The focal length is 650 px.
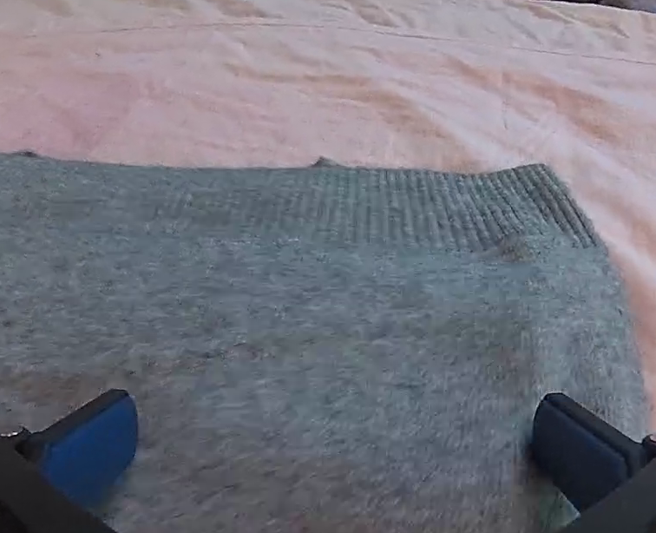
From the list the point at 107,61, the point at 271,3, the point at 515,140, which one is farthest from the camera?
the point at 271,3

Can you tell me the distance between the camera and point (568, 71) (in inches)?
14.92

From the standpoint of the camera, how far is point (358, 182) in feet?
0.865

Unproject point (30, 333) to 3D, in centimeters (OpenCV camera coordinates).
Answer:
(-9.3, 2.2, 18.7)

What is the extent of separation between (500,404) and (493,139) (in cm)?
17.6

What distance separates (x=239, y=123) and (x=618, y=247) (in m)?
0.198

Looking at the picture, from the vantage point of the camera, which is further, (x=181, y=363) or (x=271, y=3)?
(x=271, y=3)

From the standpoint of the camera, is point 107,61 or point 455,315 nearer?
point 455,315

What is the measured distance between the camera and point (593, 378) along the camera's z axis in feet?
0.541

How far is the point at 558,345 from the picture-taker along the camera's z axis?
174mm

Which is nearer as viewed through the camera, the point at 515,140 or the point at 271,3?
the point at 515,140

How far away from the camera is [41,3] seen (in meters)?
0.598

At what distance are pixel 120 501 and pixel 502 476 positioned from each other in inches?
3.55

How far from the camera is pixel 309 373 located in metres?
0.173

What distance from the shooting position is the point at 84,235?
0.235m

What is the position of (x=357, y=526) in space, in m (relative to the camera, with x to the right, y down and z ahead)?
(0.007, 0.058, 0.136)

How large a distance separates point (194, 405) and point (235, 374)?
0.015 metres

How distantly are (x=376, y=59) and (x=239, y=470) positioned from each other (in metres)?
0.304

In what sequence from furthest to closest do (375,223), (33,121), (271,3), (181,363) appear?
(271,3) > (33,121) > (375,223) > (181,363)

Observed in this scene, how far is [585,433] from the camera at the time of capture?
10.9 cm

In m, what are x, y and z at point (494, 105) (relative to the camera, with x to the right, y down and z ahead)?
(0.090, -0.087, 0.334)

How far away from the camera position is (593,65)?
15.31 inches

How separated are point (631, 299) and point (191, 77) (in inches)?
11.56
